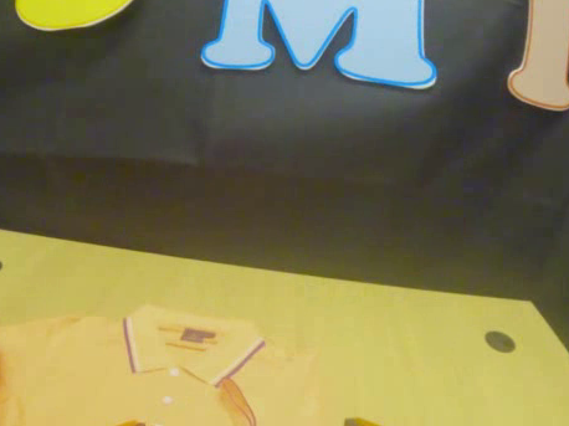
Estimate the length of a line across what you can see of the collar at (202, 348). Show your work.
Real size: about 15.4 cm
Opposite edges: (124, 336), (252, 356)
Apparent size = sqrt((252 - 124)^2 + (356 - 336)^2) = 130 px
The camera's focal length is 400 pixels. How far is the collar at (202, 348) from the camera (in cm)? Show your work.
Depth = focal length * real size / apparent size = 400 * 15.4 / 130 = 47.4 cm
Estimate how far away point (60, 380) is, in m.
0.368
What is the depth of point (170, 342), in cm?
45.0
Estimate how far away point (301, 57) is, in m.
0.519
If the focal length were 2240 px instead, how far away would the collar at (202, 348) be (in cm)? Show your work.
Depth = focal length * real size / apparent size = 2240 * 15.4 / 130 = 265.4 cm
